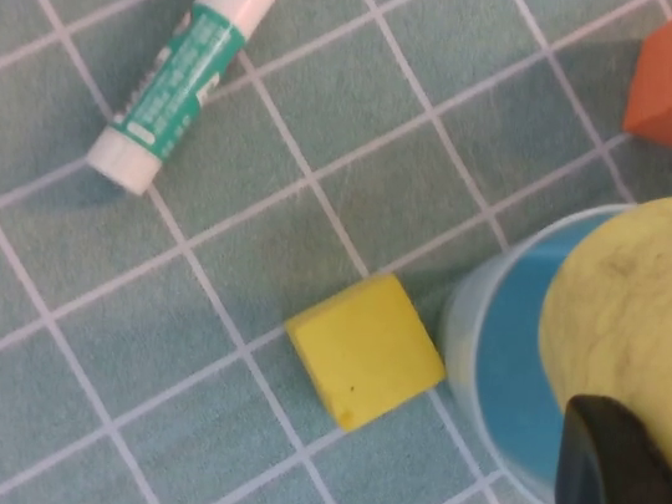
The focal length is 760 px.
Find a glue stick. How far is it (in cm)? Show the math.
Pixel: (132, 148)
Opposite edges: (159, 53), (212, 90)
Span in pixels = √((212 - 159)² + (90 - 53)²) = 65 px
Physical span ≈ 2.0 cm
Distance = focal length × physical span / span in pixels = 760 × 2.0 / 65 = 23.4 cm
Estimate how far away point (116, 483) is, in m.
0.249
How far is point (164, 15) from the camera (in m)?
0.264
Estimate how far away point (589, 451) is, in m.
0.102
